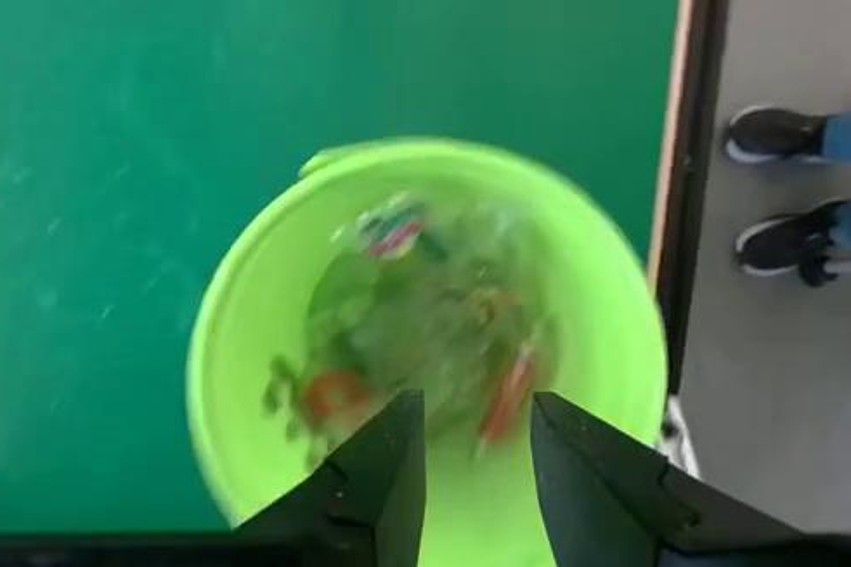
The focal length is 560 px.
[request] Which direction and how far sideways to align the fingertips with the light green bucket at pixel (x=245, y=347)?
A: left by 7.4 cm B: right by 7.4 cm
[reply] A
[request] How far to go forward till I'm level with the light green bucket at pixel (x=245, y=347)?
A: 8.2 cm B: 16.6 cm C: 33.9 cm
[reply] A
